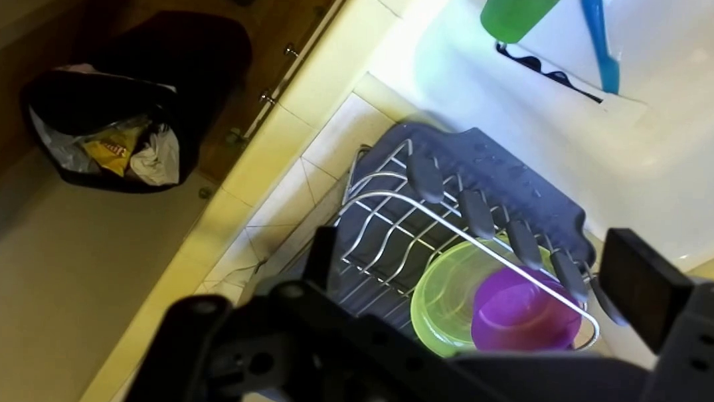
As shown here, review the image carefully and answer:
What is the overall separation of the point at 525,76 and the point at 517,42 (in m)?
0.047

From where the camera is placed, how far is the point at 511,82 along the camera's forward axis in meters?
0.639

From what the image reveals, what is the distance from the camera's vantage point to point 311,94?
49.9cm

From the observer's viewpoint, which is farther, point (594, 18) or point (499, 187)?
point (594, 18)

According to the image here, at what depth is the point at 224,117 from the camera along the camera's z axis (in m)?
1.596

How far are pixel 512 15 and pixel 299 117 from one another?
260mm

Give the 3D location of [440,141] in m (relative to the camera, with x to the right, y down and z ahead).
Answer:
(0.081, -0.058, 0.470)

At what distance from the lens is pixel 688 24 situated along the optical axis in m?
0.558

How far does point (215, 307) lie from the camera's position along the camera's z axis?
4.28 inches

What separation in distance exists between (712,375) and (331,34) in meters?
0.424

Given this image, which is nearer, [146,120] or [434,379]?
[434,379]

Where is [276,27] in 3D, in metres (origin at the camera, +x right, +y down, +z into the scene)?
(-0.227, -0.493, 1.389)

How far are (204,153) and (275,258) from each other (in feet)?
3.523

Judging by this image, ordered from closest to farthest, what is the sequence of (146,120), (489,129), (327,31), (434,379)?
(434,379) → (327,31) → (489,129) → (146,120)

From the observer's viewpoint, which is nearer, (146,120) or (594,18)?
(594,18)

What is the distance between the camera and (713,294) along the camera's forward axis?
11.2 centimetres

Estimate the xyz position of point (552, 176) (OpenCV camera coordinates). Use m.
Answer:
(0.236, -0.030, 0.577)

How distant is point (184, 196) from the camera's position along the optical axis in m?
1.338

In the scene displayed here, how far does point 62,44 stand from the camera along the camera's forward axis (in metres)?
1.164

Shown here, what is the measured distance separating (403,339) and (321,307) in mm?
26

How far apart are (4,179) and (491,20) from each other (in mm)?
1139

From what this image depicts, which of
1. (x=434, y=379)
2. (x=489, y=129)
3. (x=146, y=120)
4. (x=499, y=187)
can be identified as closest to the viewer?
(x=434, y=379)

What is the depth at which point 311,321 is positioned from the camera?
0.104 meters
